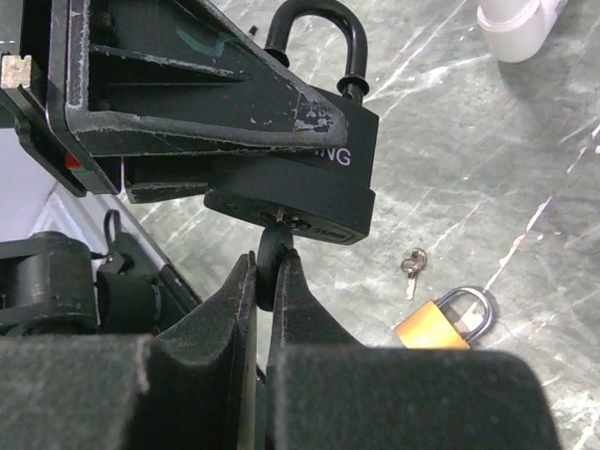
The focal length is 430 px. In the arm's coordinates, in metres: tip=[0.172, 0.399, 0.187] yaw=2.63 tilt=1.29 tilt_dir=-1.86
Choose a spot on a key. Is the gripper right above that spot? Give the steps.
Key: pixel (276, 241)
Spot straight below the gripper: (432, 307)
Gap right in the image ≈ 0.011 m (as if seen from straight overhead; perspective puts the point's pixel left of the landing spot)
Gap up in the image ≈ 0.004 m
Image right, in the arm's axes = (cos(yaw), sin(yaw)) = (cos(2.63), sin(2.63)) = (-0.872, 0.490)
Image up, in the arm's axes = (-sin(yaw), cos(yaw)) = (-0.490, -0.872)
Move = gap right · image right + gap up · image up = 0.011 · (-0.872, 0.490) + 0.004 · (-0.490, -0.872) = (-0.012, 0.002) m
Goal = tip + move = (0.172, 0.399) + (-0.012, 0.002) = (0.160, 0.401) m
Distance to move = √((-0.012)² + 0.002²) = 0.012 m
Lined up (within 0.02 m)? 0.012 < 0.02, so yes
